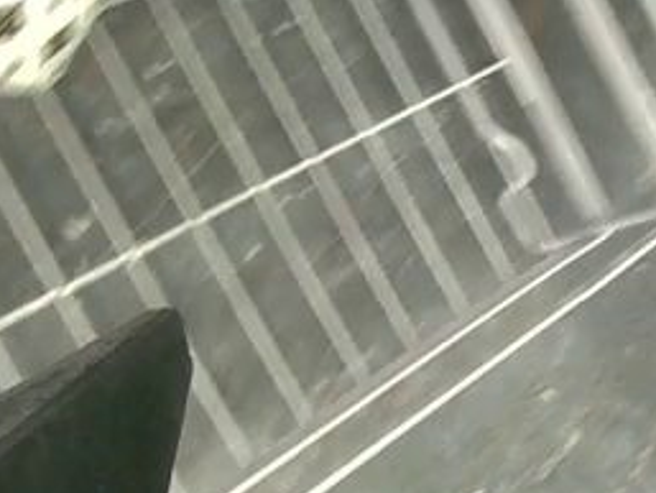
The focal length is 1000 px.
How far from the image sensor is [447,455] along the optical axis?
1.441ft

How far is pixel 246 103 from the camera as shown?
43.1cm

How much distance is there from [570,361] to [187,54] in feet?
0.739

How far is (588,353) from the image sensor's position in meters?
0.476

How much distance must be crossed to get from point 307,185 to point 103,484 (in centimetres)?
32.2

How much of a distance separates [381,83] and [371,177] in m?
0.045

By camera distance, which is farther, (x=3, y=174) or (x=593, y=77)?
(x=593, y=77)

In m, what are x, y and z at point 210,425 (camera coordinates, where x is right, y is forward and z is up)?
(-0.044, 0.404, -0.069)

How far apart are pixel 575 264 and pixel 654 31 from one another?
5.77 inches

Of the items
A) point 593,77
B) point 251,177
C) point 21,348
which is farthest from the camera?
point 593,77

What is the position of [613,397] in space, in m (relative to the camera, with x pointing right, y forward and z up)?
(0.140, 0.478, -0.074)

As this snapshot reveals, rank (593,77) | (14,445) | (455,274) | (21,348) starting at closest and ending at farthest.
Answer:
1. (14,445)
2. (21,348)
3. (455,274)
4. (593,77)

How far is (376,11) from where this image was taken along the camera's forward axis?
463mm

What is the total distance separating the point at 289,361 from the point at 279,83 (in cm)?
12.0

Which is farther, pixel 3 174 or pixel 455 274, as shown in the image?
pixel 455 274

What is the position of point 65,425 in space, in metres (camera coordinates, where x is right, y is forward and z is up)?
(-0.027, 0.108, -0.018)

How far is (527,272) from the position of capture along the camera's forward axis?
0.471m

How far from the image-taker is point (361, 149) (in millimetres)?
448

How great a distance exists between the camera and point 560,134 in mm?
492

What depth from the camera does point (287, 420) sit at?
0.416 metres

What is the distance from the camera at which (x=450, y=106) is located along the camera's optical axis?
469 mm

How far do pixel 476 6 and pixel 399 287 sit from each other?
14.9 cm
